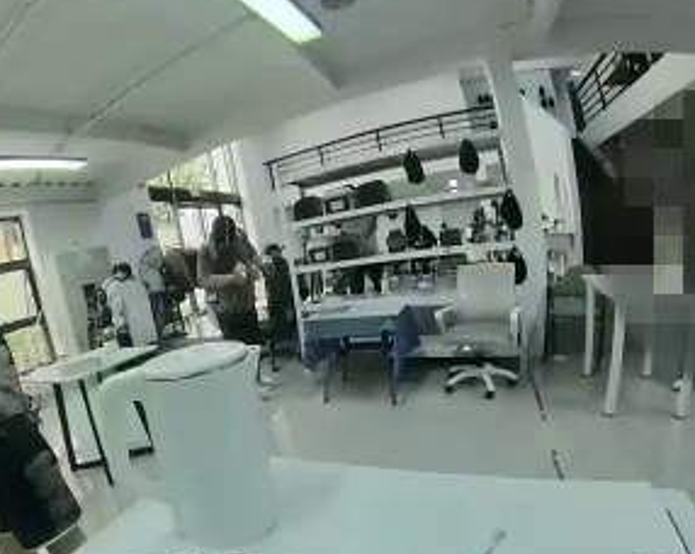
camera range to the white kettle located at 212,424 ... 0.352 metres
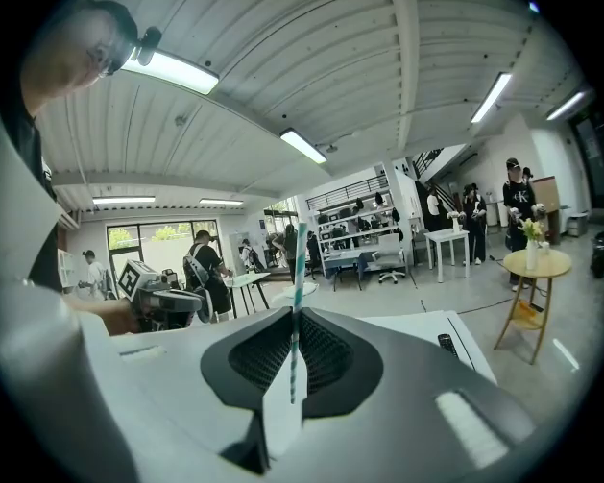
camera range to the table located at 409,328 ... 0.457 metres
